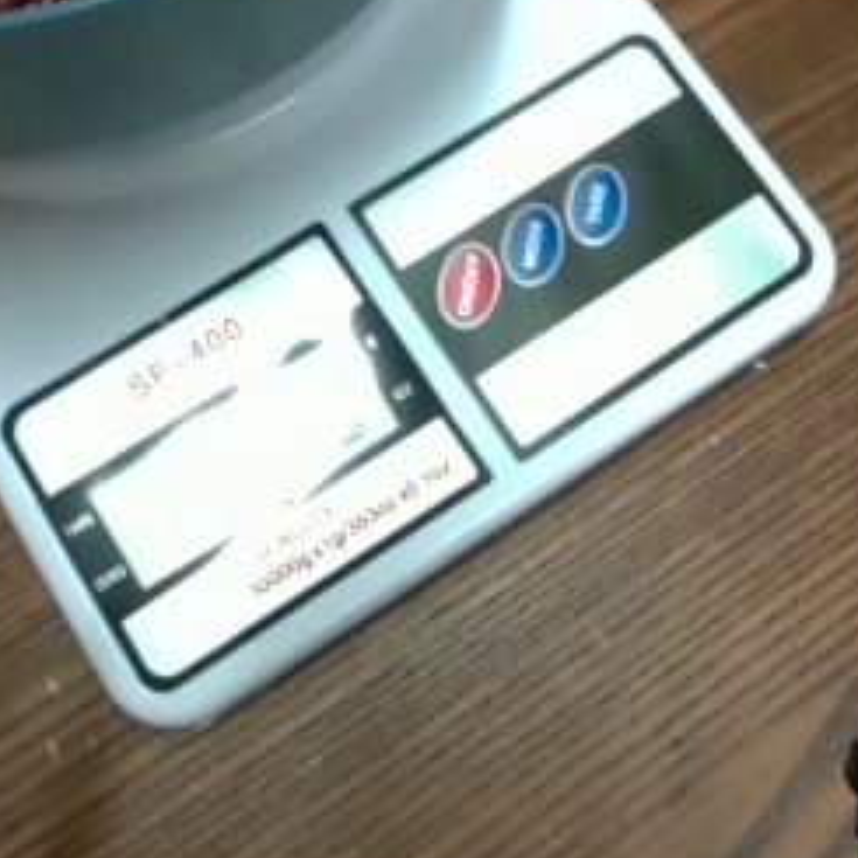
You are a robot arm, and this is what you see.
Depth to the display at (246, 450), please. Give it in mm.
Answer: 198mm from the camera.
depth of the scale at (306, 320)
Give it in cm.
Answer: The camera is 20.5cm from the scale at (306, 320).
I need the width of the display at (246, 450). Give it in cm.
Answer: 6.7cm
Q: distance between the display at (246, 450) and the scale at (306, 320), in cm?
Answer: About 2.5cm, straight-line.
